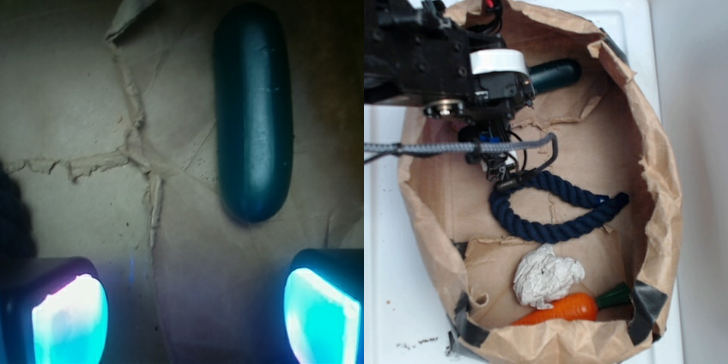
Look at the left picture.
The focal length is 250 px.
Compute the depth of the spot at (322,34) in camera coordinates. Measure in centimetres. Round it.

9 centimetres or so.

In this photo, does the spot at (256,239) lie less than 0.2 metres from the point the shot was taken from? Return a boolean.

true

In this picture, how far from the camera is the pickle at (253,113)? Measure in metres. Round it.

Somewhere near 0.08 metres.

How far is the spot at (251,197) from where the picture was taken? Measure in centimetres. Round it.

Approximately 8 centimetres.

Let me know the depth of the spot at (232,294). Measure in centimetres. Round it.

Roughly 9 centimetres.

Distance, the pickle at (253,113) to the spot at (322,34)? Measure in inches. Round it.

They're about 2 inches apart.

